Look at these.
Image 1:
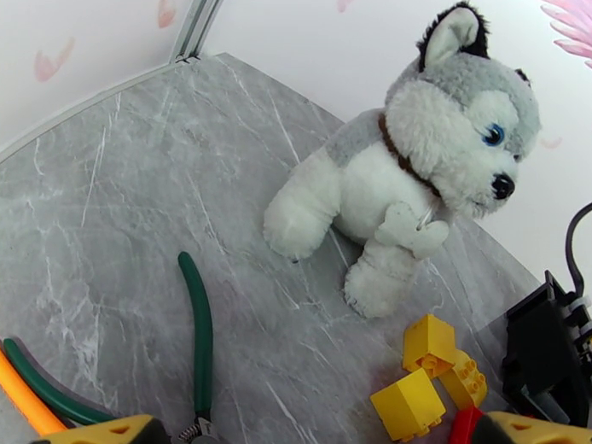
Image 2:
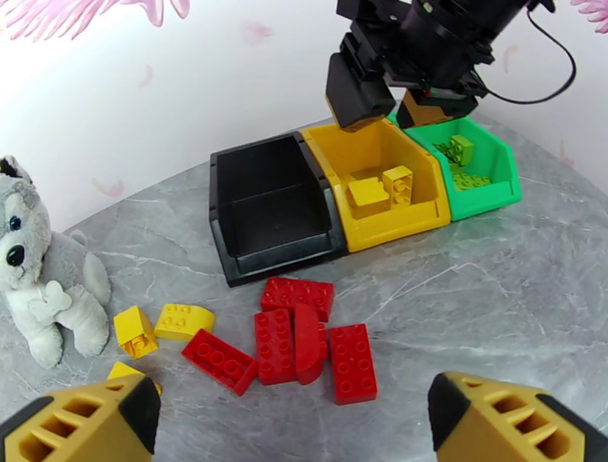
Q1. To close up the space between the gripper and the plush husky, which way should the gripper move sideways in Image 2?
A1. Left.

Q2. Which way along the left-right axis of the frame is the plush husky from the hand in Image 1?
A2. Right.

